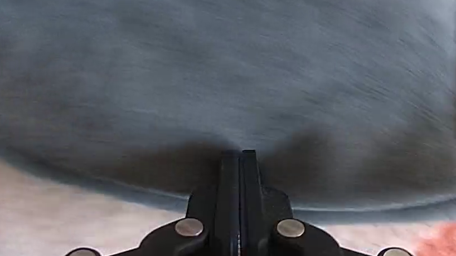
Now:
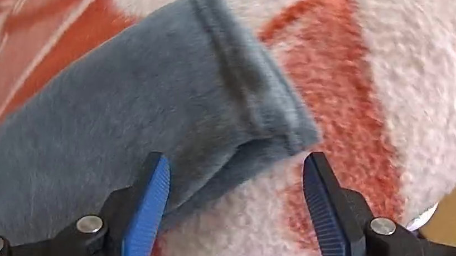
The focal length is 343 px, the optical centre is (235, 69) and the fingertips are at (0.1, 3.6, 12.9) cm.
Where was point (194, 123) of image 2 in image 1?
[416, 139]
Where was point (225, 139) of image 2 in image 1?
out of view
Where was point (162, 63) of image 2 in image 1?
[403, 38]
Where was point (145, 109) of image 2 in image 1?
[352, 70]
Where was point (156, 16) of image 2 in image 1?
out of view
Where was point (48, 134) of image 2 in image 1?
out of view
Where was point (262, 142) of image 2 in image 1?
out of view
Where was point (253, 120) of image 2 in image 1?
out of view
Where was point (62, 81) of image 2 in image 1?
out of view
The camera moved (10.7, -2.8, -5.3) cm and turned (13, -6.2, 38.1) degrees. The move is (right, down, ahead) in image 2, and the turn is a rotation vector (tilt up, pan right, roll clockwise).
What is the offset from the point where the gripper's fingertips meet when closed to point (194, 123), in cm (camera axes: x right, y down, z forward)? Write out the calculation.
In image 1: (416, 139)
Lens distortion: large, but it mostly cancels out here
With the camera's turn undone = (416, 139) rotated by (-13, 6.2, -38.1) degrees = (503, 69)
Disparity in x = 503 − 194 = 309 px
Pixels from centre = 503 − 235 = 268 px
Depth = (focal length × move right − pixels from centre × move ahead) ÷ disparity = (343 × 10.7 − 268 × (-5.3)) ÷ 309 = (3670.1 − (-1420.4)) ÷ 309 = 5090.5 ÷ 309 = 16.5 cm
Right of the camera = (x − centre x) × depth ÷ focal length = (194 − 235) × 16.5 ÷ 343 = -2.0 cm
Down from the camera = (y − centre y) × depth ÷ focal length = (123 − 69) × 16.5 ÷ 343 = 2.6 cm
Offset = (right, down, depth) − fingertips = (-2.0, 2.6, 16.5) − (0.1, 3.6, 12.9) = (-2.1, -1.0, 3.6) cm
Between the fingers? no
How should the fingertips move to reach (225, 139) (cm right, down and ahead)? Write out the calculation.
In image 1: out of view, so can't triangulate
Depth by eye ≈ 14.3 cm
Right of the camera = (x − centre x) × depth ÷ focal length = (225 − 235) × 14.3 ÷ 343 = -0.4 cm
Down from the camera = (y − centre y) × depth ÷ focal length = (139 − 69) × 14.3 ÷ 343 = 2.9 cm
Offset = (right, down, depth) − fingertips = (-0.4, 2.9, 14.3) − (0.1, 3.6, 12.9) = (-0.5, -0.7, 1.4) cm
Between the fingers? no
